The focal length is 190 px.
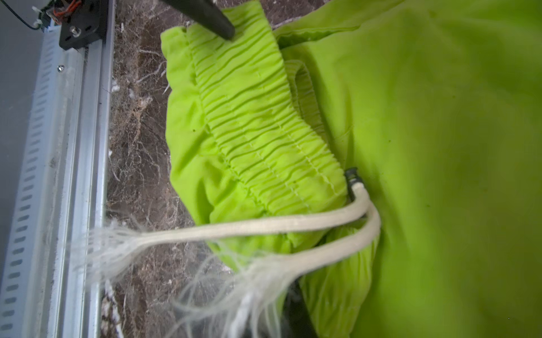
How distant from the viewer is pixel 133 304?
0.535 feet

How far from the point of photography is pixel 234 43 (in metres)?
0.102

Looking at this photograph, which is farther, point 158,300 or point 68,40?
point 68,40

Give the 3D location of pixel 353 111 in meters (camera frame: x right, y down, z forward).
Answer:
(0.056, -0.036, 0.126)

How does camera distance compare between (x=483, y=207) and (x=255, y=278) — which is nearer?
(x=255, y=278)

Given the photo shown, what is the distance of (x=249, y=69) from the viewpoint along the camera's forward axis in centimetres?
9.8

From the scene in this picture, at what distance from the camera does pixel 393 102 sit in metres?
0.121

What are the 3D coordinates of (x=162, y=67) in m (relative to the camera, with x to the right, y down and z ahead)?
(-0.123, -0.110, 0.218)

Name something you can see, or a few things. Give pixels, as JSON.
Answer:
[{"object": "white string", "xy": [264, 228]}]

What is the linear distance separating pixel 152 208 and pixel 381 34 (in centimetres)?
23.0

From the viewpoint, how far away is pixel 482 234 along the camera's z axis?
0.093 metres

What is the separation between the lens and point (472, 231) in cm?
9.5

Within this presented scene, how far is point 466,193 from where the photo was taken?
100 millimetres

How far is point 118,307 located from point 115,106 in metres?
0.198

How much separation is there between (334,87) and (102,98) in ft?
0.892

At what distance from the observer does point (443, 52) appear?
122mm

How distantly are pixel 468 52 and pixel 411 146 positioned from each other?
2.68 inches
